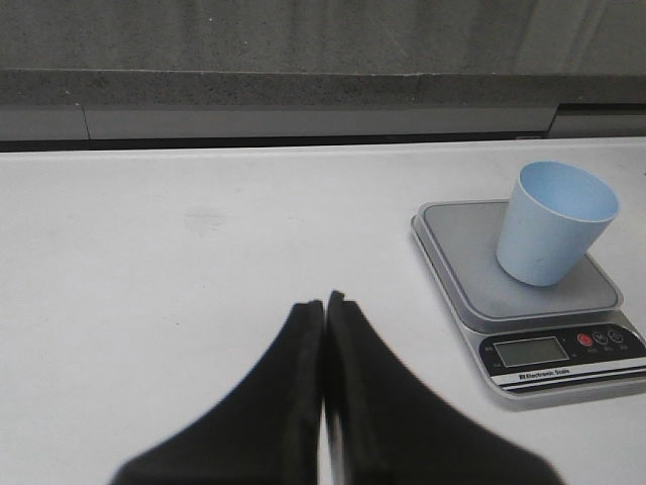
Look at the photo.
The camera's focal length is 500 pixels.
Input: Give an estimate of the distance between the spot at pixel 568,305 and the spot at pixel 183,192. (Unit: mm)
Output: 368 mm
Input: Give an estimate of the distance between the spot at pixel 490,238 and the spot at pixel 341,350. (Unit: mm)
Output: 389 mm
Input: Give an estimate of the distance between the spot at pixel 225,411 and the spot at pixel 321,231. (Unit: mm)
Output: 418 mm
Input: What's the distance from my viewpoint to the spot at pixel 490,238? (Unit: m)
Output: I'd estimate 0.449 m.
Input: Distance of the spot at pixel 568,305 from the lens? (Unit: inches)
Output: Roughly 15.8 in.
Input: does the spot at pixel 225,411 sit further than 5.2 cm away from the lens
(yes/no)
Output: yes
